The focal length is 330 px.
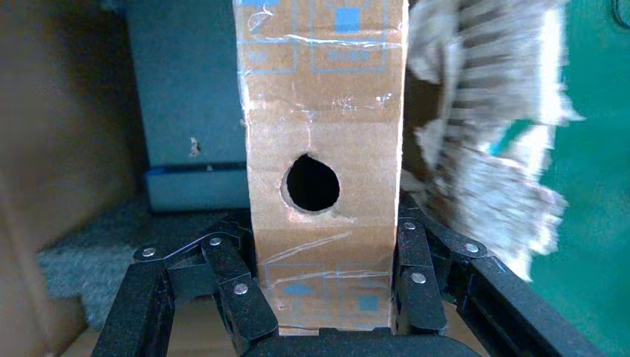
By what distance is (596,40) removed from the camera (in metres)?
0.28

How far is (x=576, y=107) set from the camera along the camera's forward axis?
0.969 feet

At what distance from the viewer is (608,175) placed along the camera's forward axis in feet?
1.05

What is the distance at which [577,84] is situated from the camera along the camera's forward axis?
0.948ft

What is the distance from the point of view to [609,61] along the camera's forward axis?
28.5 cm

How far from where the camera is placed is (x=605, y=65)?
0.936 ft

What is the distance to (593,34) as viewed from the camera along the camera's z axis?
0.28 m

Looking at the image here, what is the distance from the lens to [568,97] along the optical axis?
0.29 m
